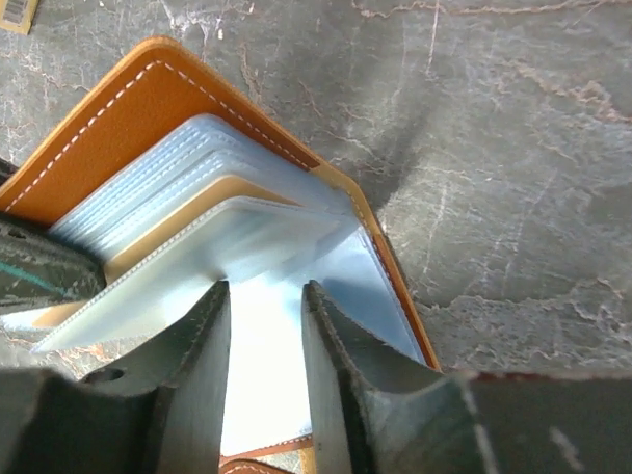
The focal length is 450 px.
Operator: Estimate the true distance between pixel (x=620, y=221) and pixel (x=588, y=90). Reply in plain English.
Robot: 33 mm or so.
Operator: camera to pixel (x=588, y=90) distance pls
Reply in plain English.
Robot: About 118 mm from the camera.
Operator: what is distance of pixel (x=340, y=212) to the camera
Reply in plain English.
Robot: About 132 mm.
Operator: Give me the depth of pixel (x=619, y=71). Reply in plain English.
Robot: It's roughly 115 mm from the lens.
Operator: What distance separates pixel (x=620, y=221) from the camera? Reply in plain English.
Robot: 117 mm, roughly.
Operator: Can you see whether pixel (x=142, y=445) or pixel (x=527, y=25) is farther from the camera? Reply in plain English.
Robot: Pixel (x=527, y=25) lies farther out.
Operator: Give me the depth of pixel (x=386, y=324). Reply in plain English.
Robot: It's 143 mm away.
